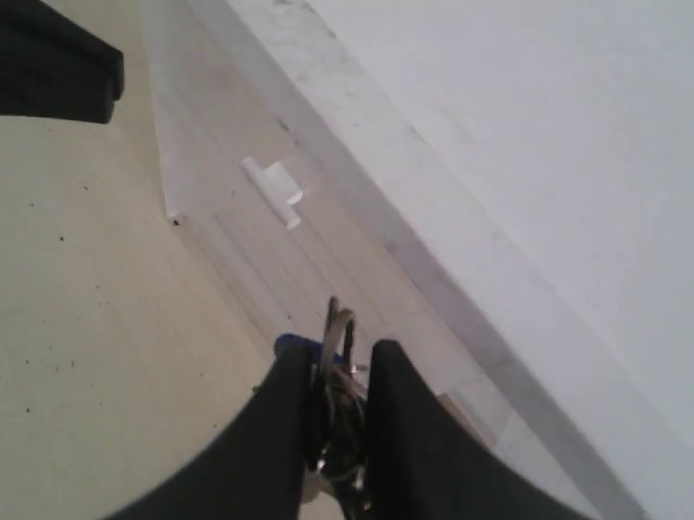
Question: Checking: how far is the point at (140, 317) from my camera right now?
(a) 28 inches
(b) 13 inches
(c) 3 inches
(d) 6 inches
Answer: b

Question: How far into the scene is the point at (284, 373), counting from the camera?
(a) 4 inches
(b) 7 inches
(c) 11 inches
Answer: a

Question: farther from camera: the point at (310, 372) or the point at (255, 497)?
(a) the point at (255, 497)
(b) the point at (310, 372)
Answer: b

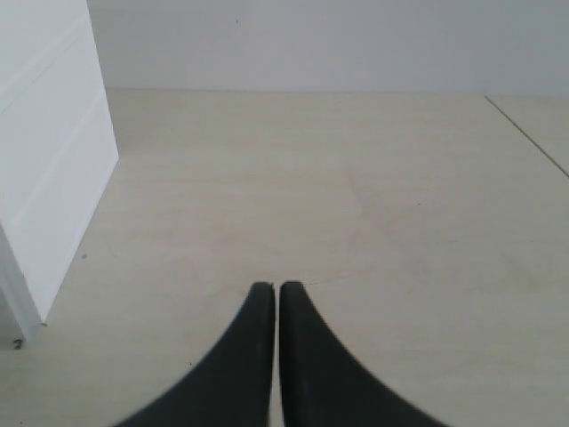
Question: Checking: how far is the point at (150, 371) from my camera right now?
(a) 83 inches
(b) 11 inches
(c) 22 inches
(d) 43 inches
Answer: b

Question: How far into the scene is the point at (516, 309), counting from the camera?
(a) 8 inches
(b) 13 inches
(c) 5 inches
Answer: b

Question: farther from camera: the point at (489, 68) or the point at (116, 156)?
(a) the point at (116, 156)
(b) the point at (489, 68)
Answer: b

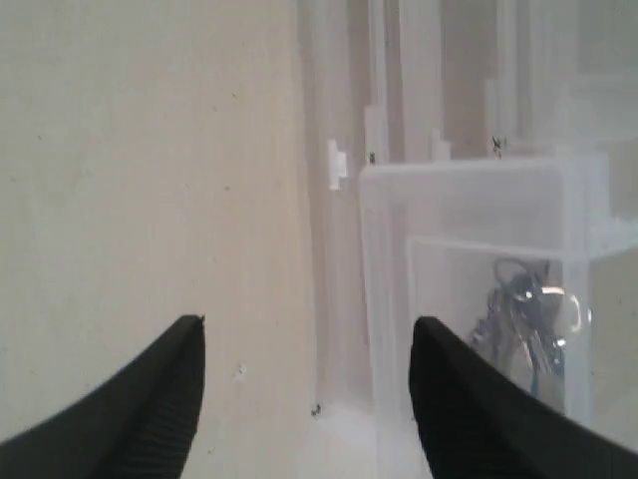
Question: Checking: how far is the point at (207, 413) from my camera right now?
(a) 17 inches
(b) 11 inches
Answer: b

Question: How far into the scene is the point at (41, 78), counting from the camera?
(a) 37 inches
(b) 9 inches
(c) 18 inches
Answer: b

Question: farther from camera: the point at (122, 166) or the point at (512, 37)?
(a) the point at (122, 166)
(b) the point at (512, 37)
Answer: b

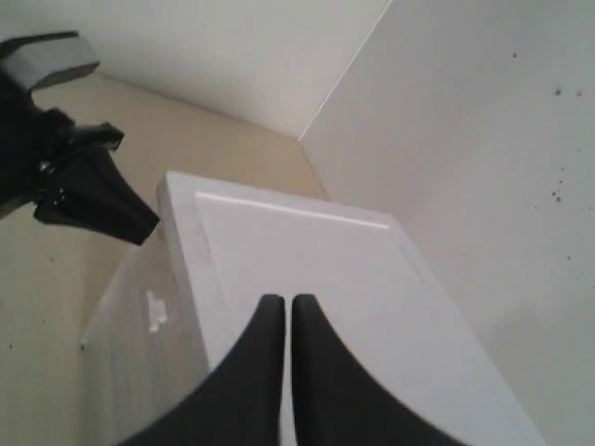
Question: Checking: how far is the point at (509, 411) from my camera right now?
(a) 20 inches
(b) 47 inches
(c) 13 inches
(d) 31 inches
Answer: c

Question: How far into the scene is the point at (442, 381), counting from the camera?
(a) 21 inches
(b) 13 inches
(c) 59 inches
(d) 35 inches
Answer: b

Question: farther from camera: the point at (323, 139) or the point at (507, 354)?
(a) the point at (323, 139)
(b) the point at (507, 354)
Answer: a

